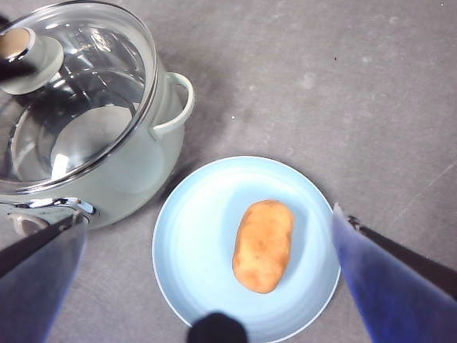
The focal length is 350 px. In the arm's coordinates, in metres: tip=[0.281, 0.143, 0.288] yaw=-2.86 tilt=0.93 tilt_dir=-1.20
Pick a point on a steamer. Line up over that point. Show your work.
Steamer: pixel (151, 163)
Where the gripper would land: (241, 317)
Error right in the image ≈ -0.087 m
Error up in the image ≈ 0.140 m
Image right, in the arm's axes = (cos(yaw), sin(yaw)) = (cos(-2.86), sin(-2.86)) = (-0.961, -0.278)
Image up, in the arm's axes = (-sin(yaw), cos(yaw)) = (0.278, -0.961)
Move = error right × image right + error up × image up = -0.087 × (-0.961, -0.278) + 0.140 × (0.278, -0.961) = (0.123, -0.110) m
Goal = tip + move = (0.281, 0.143) + (0.123, -0.110) = (0.404, 0.033) m
Distance to move = √(0.123² + (-0.110)²) = 0.165 m
Lined up already (within 0.02 m)? 0.165 ≥ 0.02, so no
